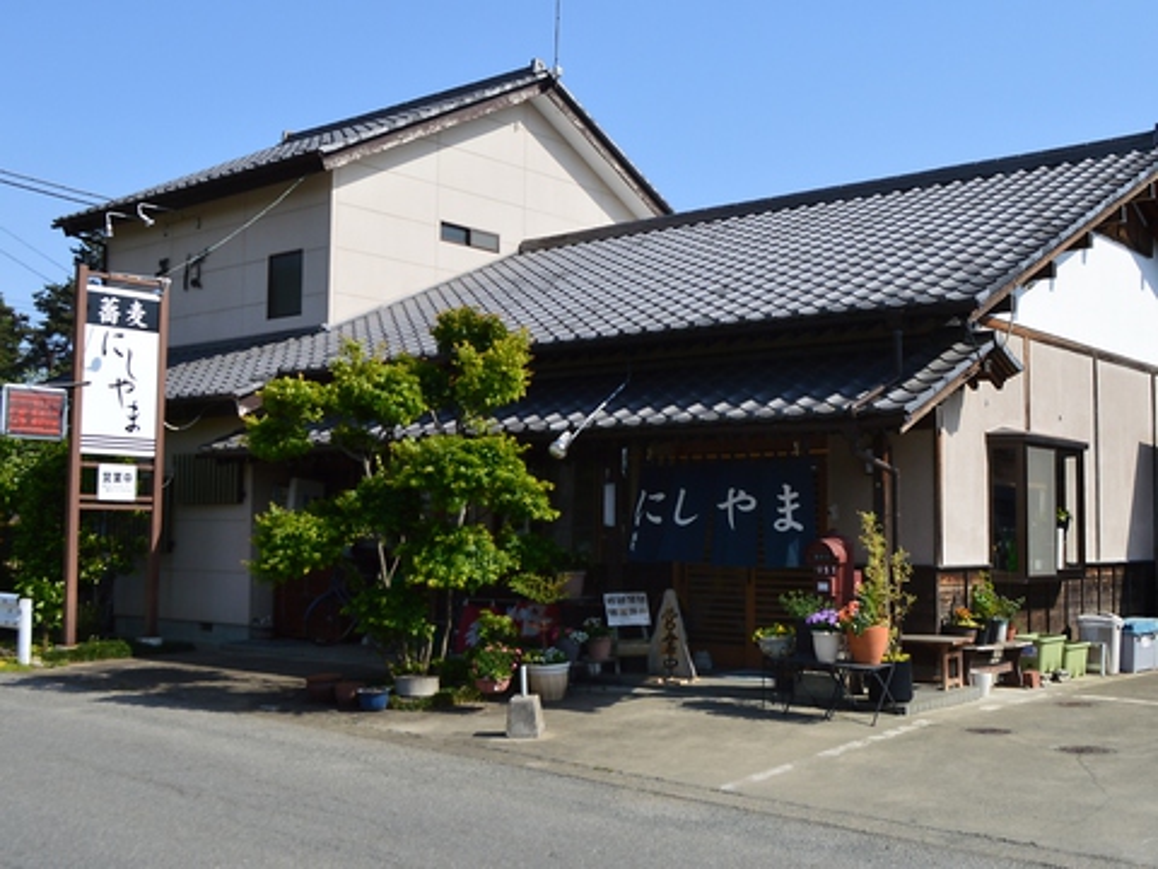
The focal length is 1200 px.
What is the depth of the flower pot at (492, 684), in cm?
1236.7
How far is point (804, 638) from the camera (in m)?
11.477
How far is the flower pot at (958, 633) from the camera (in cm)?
1243.8
